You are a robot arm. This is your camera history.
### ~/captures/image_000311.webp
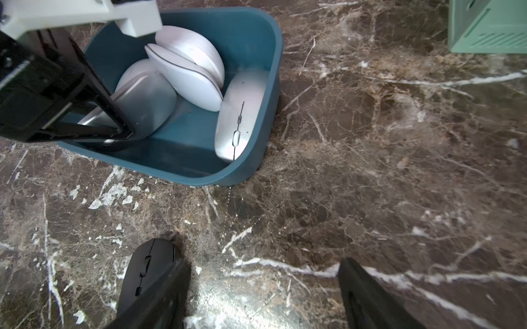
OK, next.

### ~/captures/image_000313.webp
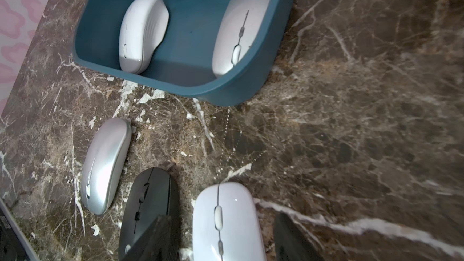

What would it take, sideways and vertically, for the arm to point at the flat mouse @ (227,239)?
6 mm right and 43 mm down to line up with the flat mouse @ (227,239).
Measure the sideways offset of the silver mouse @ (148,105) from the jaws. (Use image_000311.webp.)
Roughly 129 mm left.
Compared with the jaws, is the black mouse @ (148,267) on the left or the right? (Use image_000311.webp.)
Going by the photo, left.
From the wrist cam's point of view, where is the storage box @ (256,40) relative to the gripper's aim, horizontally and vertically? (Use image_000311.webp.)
Roughly 7 mm left and 111 mm up.
